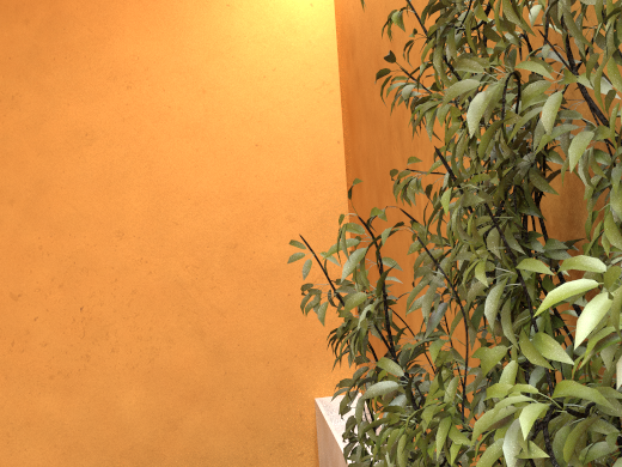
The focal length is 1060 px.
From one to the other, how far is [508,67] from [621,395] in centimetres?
66

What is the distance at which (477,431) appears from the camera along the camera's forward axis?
1317 millimetres

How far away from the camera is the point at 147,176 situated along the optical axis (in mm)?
5505

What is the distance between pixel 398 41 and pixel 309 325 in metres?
2.08

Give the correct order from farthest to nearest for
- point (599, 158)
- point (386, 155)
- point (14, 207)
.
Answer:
point (14, 207) → point (386, 155) → point (599, 158)

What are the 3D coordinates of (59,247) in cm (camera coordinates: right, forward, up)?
(-125, 549, -6)

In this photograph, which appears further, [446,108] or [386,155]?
[386,155]

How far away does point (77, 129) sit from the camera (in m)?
5.44

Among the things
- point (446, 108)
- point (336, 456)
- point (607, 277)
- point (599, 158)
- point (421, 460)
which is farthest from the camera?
point (336, 456)

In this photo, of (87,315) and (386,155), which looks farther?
(87,315)

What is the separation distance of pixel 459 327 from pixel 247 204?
2302mm

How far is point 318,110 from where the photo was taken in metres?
5.58

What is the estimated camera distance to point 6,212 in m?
5.44

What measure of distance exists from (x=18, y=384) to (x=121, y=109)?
147 cm

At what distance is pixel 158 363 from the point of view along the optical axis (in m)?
5.60

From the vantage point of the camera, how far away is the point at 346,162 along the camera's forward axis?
5.58m

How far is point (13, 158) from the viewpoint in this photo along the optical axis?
213 inches

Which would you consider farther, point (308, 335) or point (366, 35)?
point (308, 335)

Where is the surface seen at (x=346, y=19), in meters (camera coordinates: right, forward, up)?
(0.17, 5.20, 1.05)

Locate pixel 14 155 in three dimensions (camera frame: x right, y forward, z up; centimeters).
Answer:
(-145, 542, 39)

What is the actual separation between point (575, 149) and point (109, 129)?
4.21 meters

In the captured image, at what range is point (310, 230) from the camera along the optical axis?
18.5 ft

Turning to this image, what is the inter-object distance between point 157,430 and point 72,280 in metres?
0.89
